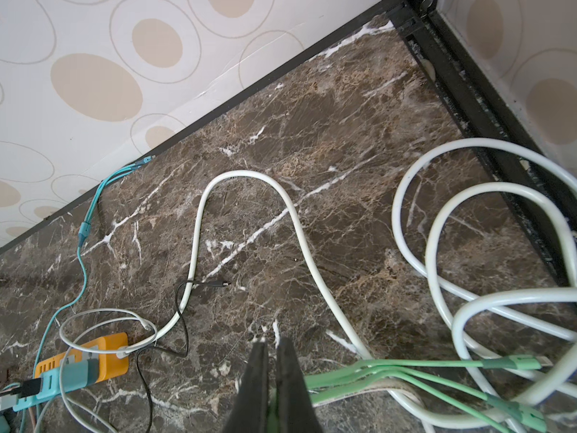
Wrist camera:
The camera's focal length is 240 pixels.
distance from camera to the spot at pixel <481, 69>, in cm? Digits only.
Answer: 28.9
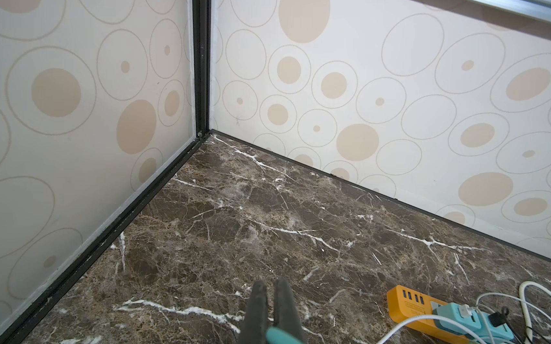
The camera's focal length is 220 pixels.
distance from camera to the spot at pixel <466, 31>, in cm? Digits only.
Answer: 40.3
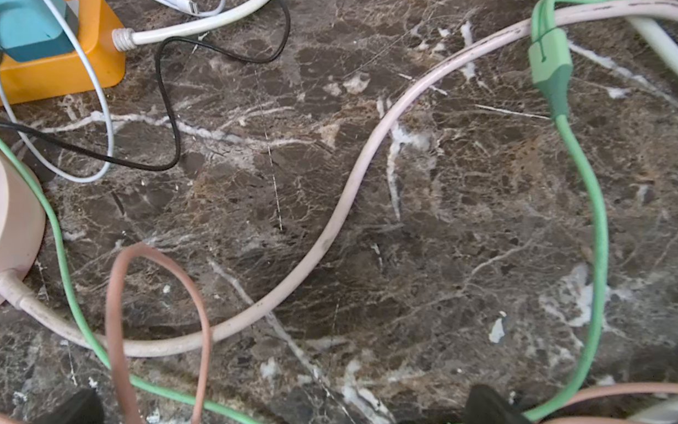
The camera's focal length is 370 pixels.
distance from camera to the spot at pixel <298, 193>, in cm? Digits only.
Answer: 21.0
